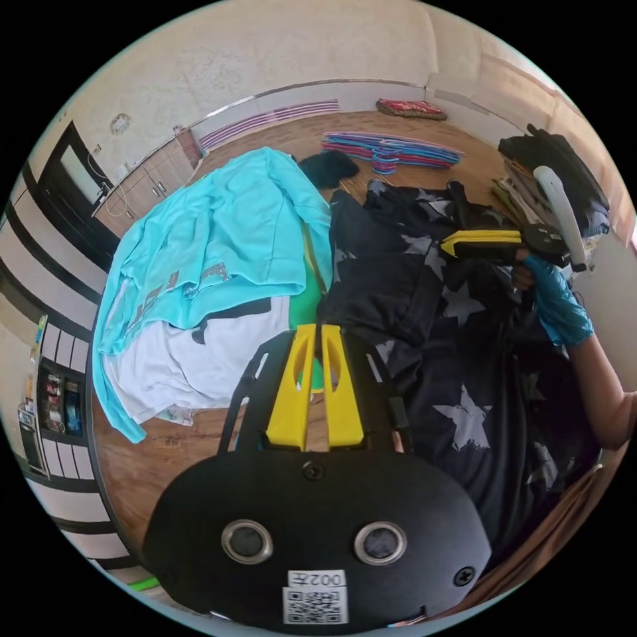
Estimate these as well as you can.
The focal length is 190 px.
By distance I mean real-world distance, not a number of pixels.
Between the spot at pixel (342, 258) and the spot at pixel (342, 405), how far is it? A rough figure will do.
Straight line: 20 cm.
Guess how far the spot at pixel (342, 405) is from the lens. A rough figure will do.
Roughly 7 cm from the viewpoint.
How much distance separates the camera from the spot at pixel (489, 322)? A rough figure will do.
Roughly 22 cm from the viewpoint.
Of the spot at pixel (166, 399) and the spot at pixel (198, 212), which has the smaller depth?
The spot at pixel (166, 399), I think.
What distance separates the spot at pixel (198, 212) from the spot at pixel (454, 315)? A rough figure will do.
Roughly 60 cm.
